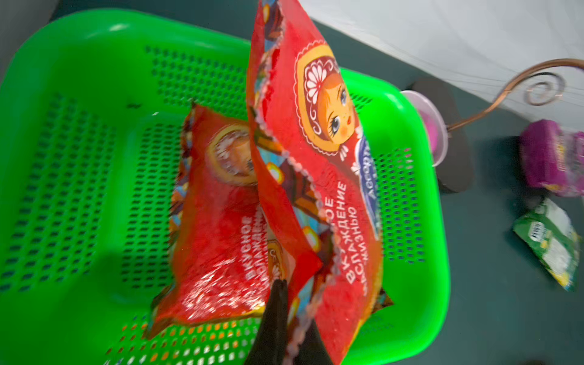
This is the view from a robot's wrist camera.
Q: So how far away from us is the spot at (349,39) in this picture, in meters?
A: 0.374 m.
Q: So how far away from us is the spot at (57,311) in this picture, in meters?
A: 0.153 m.
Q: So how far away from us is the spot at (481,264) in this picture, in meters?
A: 0.368 m.
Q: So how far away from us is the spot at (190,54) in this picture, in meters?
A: 0.187 m.
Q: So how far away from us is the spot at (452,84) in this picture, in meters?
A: 0.469 m.
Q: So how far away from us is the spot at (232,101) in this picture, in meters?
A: 0.239 m.
